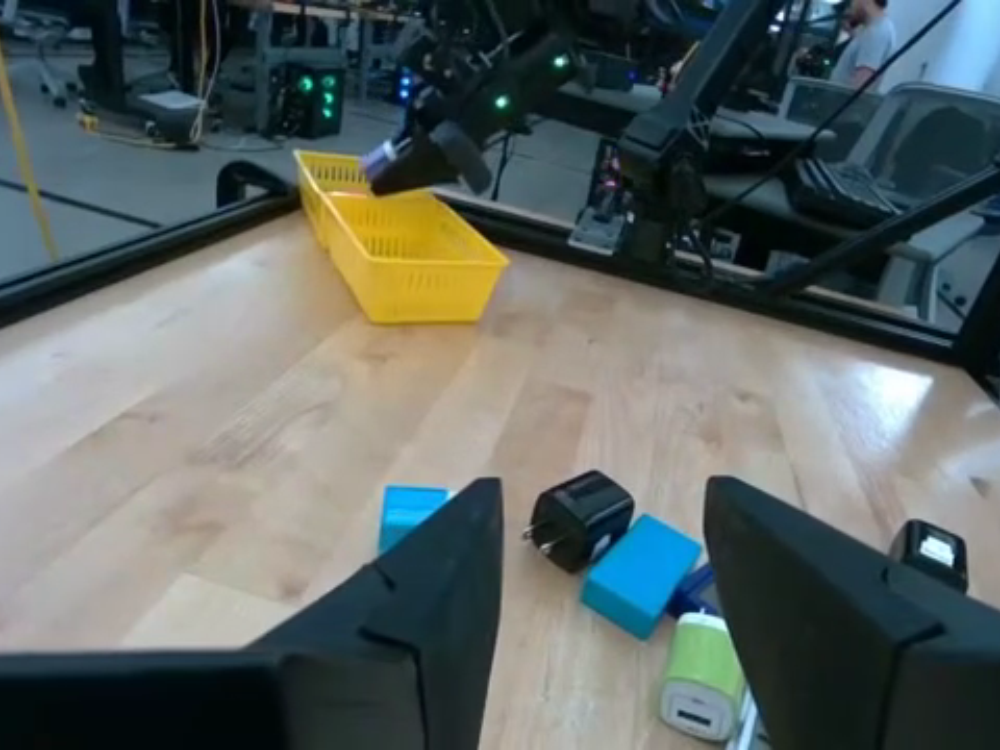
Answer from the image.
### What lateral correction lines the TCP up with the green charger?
right by 49 millimetres

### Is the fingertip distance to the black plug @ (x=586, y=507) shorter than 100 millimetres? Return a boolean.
false

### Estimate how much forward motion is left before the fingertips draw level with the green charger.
approx. 95 millimetres

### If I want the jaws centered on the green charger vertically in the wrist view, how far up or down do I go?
down by 133 millimetres

